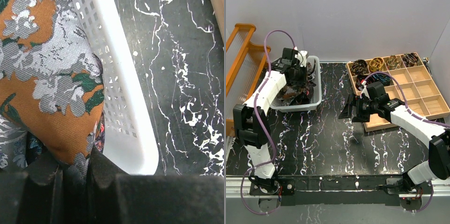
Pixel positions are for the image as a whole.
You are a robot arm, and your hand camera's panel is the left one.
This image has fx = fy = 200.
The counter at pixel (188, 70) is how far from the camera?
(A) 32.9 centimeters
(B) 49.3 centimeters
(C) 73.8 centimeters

A

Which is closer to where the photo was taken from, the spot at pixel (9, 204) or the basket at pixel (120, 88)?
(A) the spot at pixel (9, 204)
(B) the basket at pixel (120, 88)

A

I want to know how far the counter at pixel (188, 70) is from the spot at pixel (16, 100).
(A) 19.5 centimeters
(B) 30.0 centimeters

B

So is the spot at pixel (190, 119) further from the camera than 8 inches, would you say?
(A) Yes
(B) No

A

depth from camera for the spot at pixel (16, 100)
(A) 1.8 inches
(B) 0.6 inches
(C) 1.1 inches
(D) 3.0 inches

D

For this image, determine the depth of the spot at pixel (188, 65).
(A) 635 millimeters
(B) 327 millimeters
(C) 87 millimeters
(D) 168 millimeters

B

